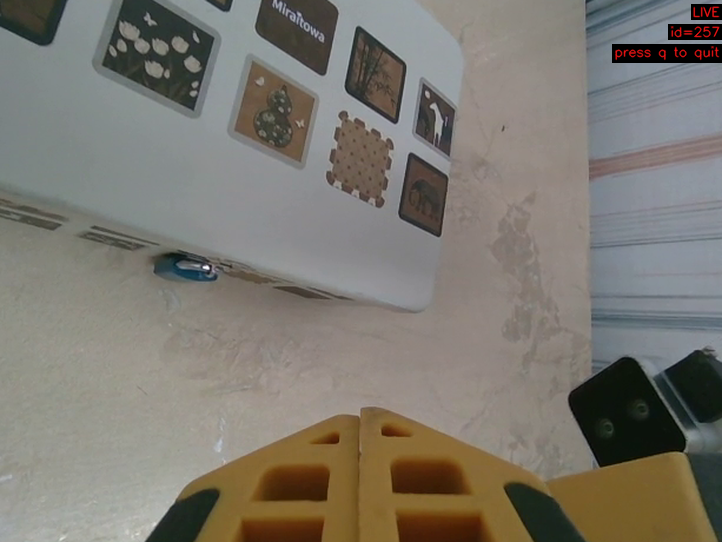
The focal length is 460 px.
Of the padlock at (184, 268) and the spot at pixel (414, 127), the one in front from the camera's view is the padlock at (184, 268).
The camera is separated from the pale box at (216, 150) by 7.1 inches.
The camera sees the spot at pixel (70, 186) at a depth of 5.7 inches.
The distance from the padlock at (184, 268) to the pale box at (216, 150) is 2.5 inches.
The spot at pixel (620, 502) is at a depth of 4.3 inches.
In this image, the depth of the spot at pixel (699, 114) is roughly 23.8 inches.
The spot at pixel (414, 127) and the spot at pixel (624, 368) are 6.3 inches apart.
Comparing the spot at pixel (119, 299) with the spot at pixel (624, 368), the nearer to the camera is the spot at pixel (624, 368).
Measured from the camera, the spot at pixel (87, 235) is 8.2 inches away.
